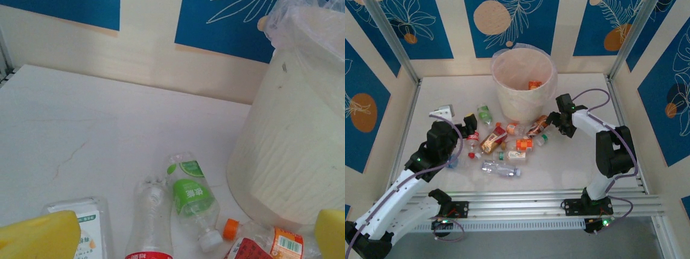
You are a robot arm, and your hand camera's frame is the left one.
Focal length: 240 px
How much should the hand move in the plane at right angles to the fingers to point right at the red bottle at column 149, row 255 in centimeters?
Left: 5.6 centimeters / down: 18.3 centimeters.
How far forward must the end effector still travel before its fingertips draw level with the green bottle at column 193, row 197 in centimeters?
Approx. 21.0 centimeters.
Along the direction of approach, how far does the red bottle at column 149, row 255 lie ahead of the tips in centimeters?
Approx. 12.3 centimeters.
